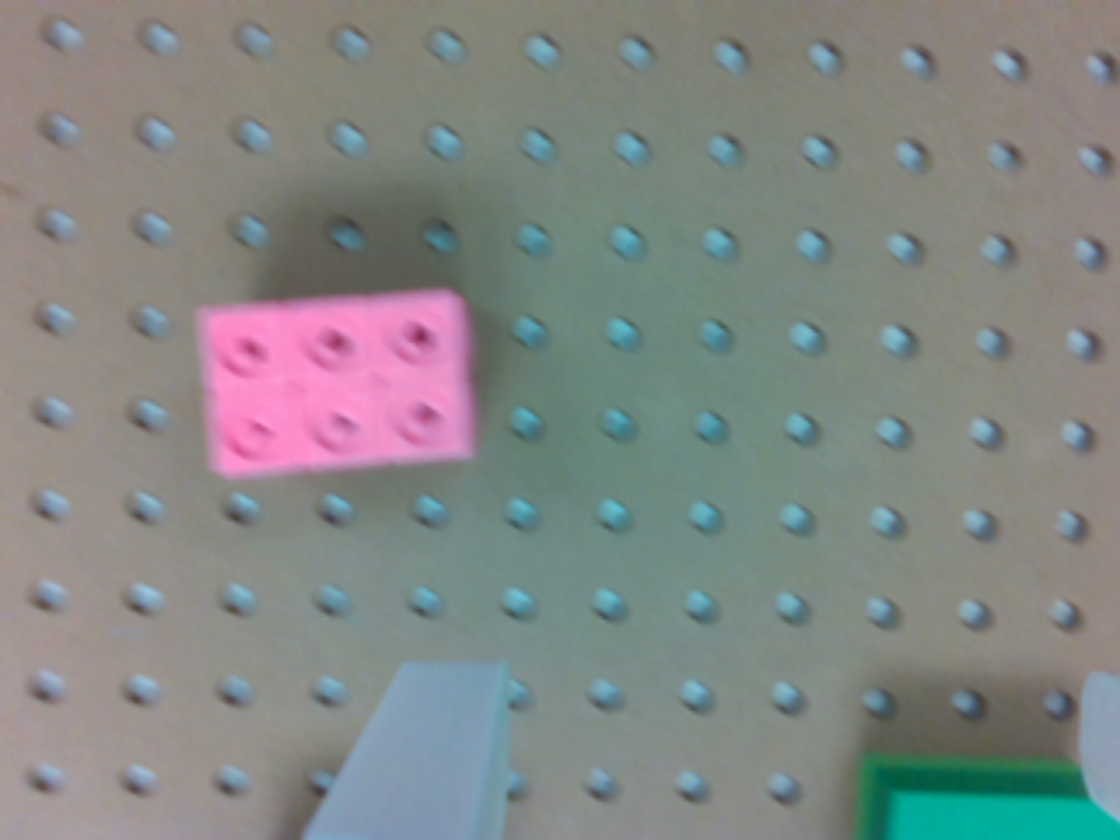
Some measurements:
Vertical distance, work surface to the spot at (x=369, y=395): 1.5 in
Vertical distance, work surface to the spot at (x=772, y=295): 0.0 in
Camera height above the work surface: 11.5 in
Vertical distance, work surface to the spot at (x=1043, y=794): 1.1 in
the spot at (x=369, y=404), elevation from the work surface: 1.5 in
